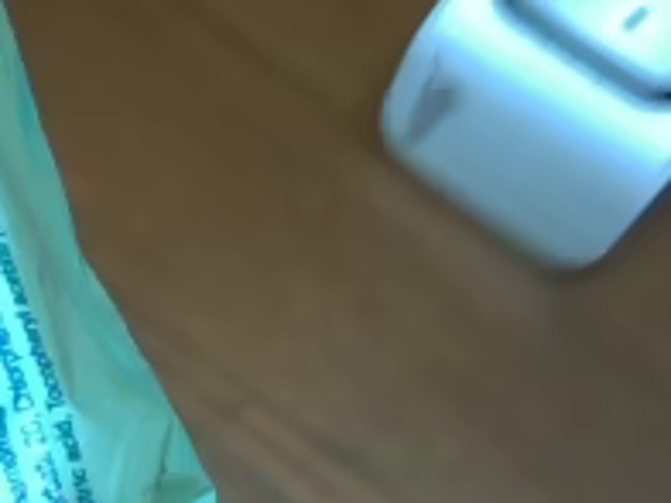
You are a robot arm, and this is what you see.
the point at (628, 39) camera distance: 37.8 centimetres
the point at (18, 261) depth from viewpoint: 9.1 centimetres
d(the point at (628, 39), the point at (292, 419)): 15.4 centimetres
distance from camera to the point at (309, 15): 45.4 centimetres
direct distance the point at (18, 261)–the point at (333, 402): 29.1 centimetres
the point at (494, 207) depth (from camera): 41.4 centimetres
